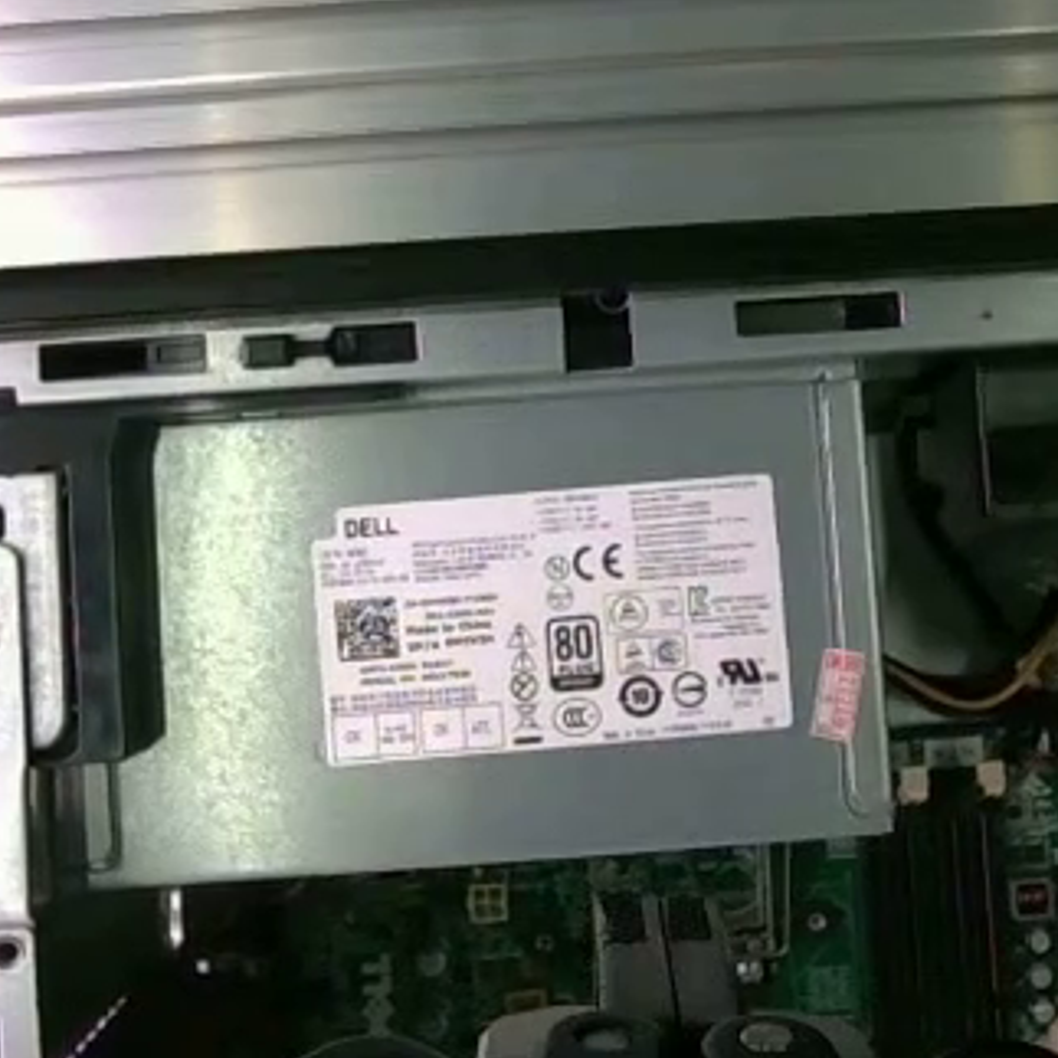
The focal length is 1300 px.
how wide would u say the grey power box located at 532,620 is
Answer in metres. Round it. 0.08
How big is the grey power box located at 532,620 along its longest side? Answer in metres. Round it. 0.12
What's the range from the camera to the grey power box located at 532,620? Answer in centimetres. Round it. 22
